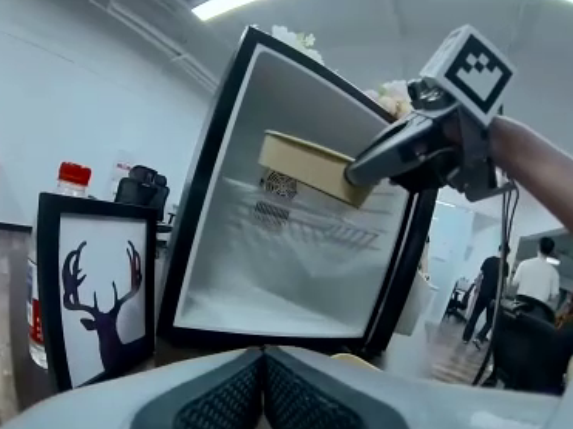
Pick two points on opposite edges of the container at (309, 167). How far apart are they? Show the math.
True size ≈ 5.0 cm
Opposite edges: (307, 185), (324, 147)
Size in pixels = sqrt((324 - 307)^2 + (185 - 147)^2) = 42 px
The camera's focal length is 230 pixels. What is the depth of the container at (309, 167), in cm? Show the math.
Depth = focal length * true size / size in pixels = 230 * 5.0 / 42 = 27.4 cm
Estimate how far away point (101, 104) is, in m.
2.403
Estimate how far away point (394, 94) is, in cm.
40.0
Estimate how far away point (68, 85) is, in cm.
200.1
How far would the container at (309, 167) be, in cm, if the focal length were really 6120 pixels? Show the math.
Depth = focal length * true size / size in pixels = 6120 * 5.0 / 42 = 728.6 cm
